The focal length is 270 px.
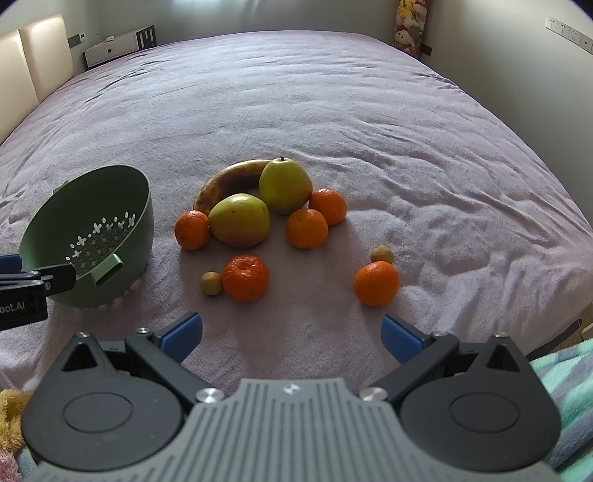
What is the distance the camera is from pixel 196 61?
2.706 feet

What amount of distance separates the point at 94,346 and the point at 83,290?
186 millimetres

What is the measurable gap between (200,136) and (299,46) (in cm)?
78.1

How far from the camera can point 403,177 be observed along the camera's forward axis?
1.284 ft

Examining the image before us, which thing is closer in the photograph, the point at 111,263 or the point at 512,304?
the point at 111,263

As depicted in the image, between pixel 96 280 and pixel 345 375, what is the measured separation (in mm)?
234

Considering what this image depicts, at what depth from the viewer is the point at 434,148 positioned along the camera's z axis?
45.3 cm

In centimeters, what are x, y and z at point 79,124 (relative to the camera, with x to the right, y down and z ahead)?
(-62.9, -37.3, 57.6)

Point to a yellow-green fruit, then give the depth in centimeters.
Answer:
(240, 220), 28.6 centimeters

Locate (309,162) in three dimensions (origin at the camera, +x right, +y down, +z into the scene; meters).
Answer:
(0.026, -0.133, 0.405)

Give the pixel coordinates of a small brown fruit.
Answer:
(211,283)

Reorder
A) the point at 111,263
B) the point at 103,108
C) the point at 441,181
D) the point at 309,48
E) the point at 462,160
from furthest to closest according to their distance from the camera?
the point at 309,48, the point at 103,108, the point at 462,160, the point at 441,181, the point at 111,263

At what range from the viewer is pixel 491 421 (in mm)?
39

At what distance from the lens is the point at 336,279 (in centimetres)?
29.3

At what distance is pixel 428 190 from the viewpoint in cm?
37.7

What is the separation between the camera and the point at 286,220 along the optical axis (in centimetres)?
33.8

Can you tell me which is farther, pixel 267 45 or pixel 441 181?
pixel 267 45

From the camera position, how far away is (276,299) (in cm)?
27.8

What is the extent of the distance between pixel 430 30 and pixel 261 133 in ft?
7.601

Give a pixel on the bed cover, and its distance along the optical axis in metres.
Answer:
(334, 111), 0.514 metres
